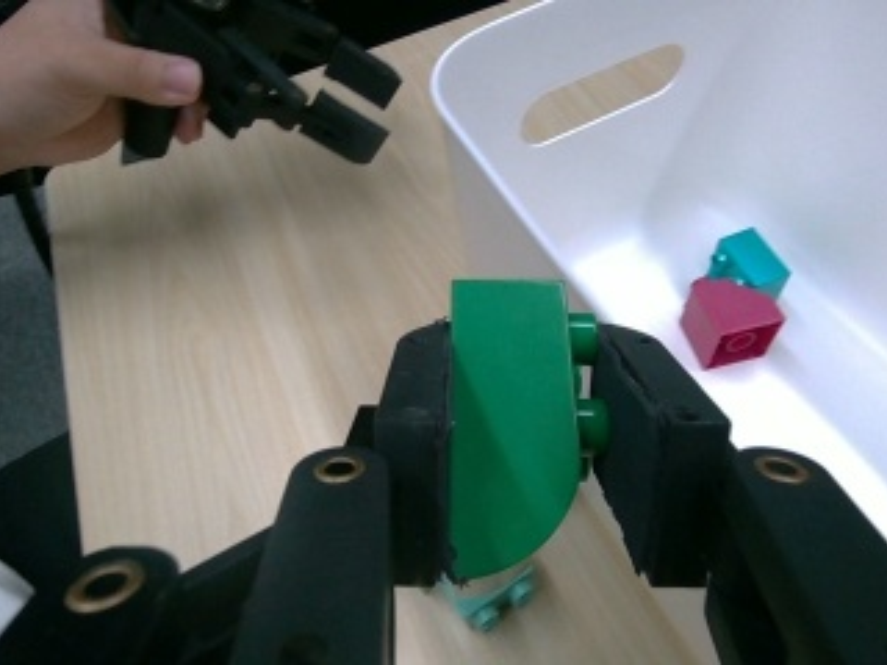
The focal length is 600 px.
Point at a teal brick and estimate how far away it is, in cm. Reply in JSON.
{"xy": [752, 259], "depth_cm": 28.0}
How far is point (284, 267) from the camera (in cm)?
35.3
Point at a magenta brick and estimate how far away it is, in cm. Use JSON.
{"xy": [730, 322], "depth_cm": 26.6}
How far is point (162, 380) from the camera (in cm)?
31.6
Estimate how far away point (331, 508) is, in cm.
6.2
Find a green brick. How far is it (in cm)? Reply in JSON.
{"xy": [511, 422], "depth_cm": 9.3}
